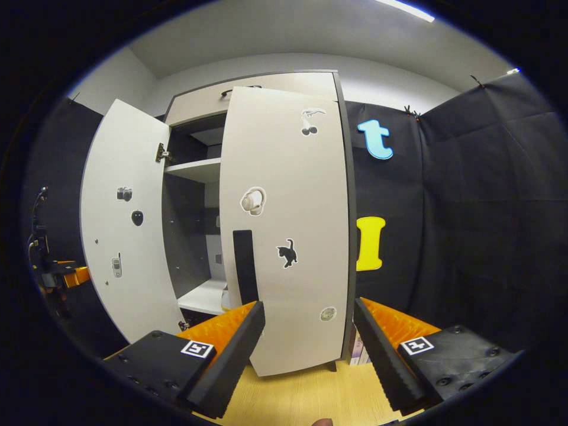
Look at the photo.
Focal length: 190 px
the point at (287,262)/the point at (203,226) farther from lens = The point at (203,226)
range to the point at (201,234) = 69.9cm
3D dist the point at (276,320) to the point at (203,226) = 51.3cm
